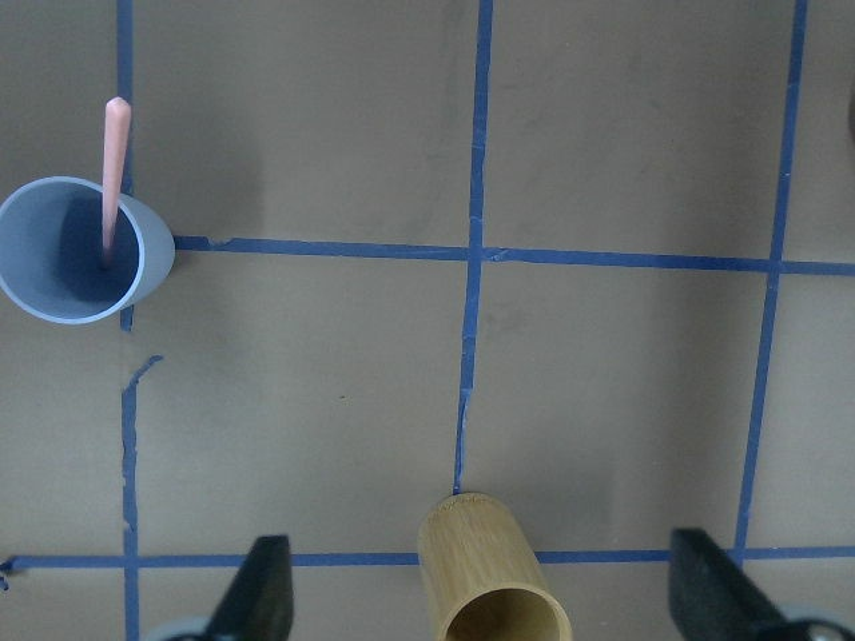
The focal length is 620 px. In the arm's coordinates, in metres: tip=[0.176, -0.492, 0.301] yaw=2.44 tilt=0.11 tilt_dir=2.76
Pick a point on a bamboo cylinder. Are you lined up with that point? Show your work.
Bamboo cylinder: at (482, 577)
Going straight down, the gripper lands at: (404, 368)
Error right in the picture ≈ 0.037 m
Error up in the picture ≈ -0.109 m
Picture right, in the arm's axes = (cos(yaw), sin(yaw)) = (cos(2.44), sin(2.44)) = (-0.764, 0.645)
Picture up, in the arm's axes = (-sin(yaw), cos(yaw)) = (-0.645, -0.764)
Move = error right × picture right + error up × picture up = 0.037 × (-0.764, 0.645) + (-0.109) × (-0.645, -0.764) = (0.042, 0.107) m
Goal = tip + move = (0.176, -0.492) + (0.042, 0.107) = (0.218, -0.385) m
Length of the move = √(0.042² + 0.107²) = 0.115 m
Lined up (within 0.02 m)? 0.115 ≥ 0.02, so no
